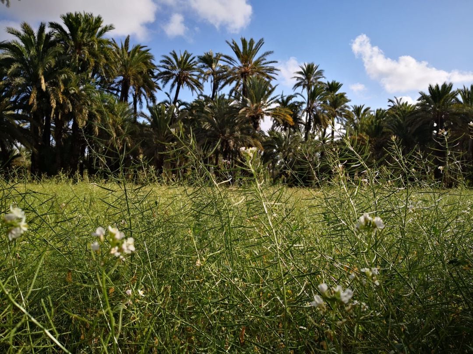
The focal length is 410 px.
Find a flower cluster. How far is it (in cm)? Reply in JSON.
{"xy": [331, 296], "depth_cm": 38.4}
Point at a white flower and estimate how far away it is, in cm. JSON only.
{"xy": [15, 223], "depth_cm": 37.2}
